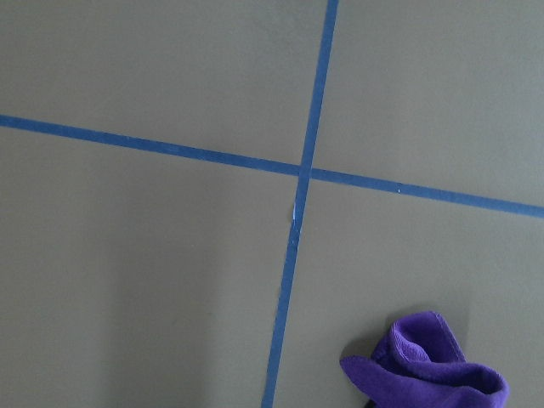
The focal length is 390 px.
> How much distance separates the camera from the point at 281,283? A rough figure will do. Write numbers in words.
thirty-five centimetres
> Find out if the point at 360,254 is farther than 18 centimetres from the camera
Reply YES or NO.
YES
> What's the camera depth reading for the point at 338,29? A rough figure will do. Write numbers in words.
thirty-six centimetres
